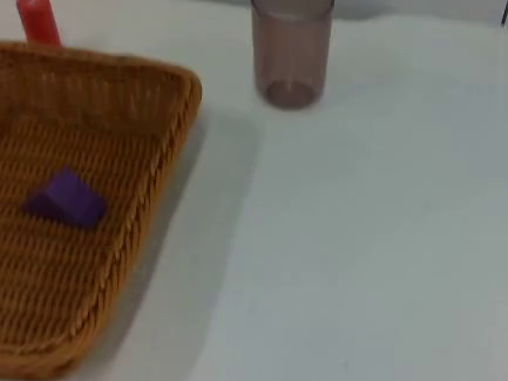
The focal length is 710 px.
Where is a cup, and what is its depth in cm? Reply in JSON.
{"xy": [291, 42], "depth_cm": 58.4}
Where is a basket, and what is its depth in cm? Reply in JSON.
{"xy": [1, 270], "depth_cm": 49.6}
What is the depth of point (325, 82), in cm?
67.9
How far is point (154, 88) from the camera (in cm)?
56.3
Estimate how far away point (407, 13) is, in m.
0.77
